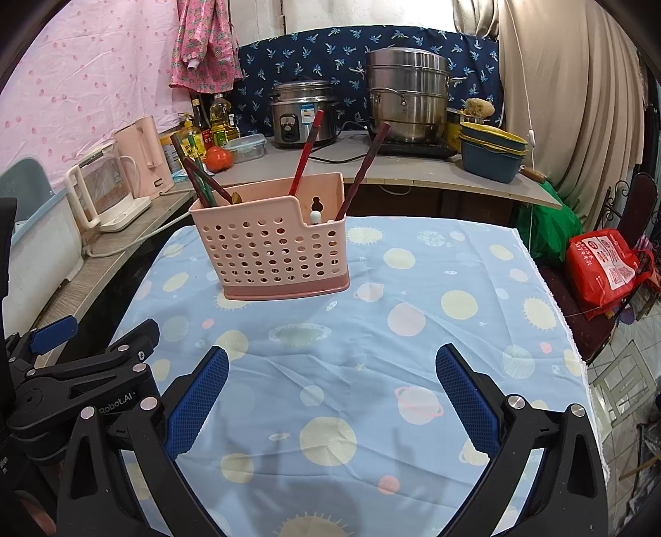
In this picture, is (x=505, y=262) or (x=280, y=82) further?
(x=280, y=82)

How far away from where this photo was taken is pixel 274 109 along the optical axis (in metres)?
0.767

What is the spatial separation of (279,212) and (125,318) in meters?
0.340

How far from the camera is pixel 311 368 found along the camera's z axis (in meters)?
0.265

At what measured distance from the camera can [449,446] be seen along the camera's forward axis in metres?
0.183

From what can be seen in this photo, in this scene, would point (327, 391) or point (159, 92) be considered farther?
point (159, 92)

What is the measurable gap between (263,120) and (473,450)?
1374 mm

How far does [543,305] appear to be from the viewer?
29.1cm

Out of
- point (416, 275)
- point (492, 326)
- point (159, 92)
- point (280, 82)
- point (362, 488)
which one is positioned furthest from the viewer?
point (280, 82)

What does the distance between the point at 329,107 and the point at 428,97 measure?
0.359m

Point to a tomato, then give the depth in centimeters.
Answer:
[217,159], 71.4 centimeters

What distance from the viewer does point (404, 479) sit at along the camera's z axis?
0.167 m

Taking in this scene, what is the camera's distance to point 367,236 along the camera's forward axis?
442mm

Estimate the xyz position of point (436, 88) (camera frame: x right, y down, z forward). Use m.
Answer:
(0.316, -0.575, 0.572)

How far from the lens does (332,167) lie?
0.666m

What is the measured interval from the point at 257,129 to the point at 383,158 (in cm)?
76.7

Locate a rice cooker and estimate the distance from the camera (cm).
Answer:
(303, 114), 74.9 cm

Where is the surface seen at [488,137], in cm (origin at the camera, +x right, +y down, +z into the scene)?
(42.1, -37.9, 52.1)

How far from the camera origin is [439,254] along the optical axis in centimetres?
39.5

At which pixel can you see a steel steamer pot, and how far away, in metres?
[407,98], 0.595 metres

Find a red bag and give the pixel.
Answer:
(607,269)
